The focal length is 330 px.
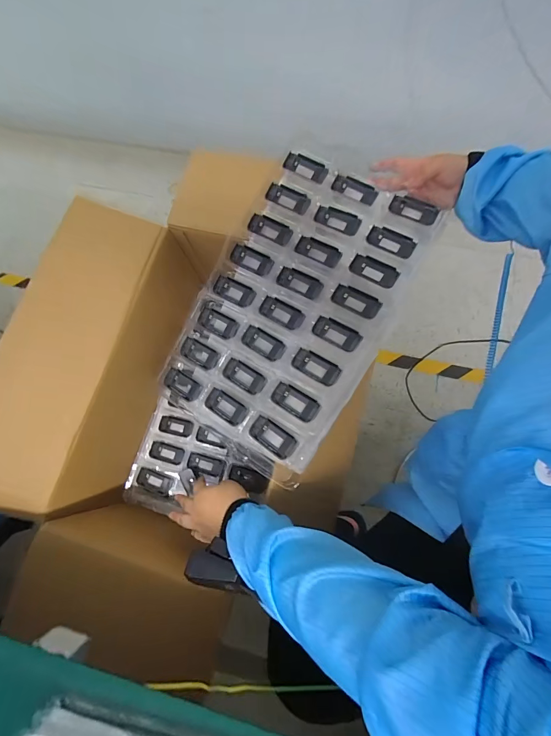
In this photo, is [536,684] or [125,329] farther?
[125,329]

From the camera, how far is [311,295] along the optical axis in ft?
1.764

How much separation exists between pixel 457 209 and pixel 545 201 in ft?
0.386

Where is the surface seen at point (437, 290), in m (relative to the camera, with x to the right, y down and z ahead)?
(0.506, -0.242, 1.039)

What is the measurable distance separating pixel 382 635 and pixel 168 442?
567 mm

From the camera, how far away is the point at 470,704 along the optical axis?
178 mm

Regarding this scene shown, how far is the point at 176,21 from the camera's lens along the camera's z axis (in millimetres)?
821

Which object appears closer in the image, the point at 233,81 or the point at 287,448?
the point at 287,448

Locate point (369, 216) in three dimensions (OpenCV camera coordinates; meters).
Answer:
(0.150, -0.243, 0.533)

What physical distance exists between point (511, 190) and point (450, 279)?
0.612 m

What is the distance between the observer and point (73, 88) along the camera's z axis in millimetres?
1154

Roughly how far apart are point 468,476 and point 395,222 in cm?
40.8

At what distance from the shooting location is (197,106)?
116.4 cm

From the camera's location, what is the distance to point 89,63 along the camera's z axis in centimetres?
103.6

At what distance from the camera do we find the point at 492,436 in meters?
0.264

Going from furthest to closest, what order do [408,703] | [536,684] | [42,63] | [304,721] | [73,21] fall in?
[42,63]
[73,21]
[304,721]
[408,703]
[536,684]

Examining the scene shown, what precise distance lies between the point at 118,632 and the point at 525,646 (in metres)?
0.614

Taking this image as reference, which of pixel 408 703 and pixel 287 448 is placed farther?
pixel 287 448

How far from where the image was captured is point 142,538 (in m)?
0.555

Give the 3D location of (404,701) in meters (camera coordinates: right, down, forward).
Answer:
(0.077, 0.198, 0.198)

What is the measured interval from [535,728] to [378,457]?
2.779ft

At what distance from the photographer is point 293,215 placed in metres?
0.553

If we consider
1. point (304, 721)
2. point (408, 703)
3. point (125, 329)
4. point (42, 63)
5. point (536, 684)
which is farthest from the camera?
point (42, 63)
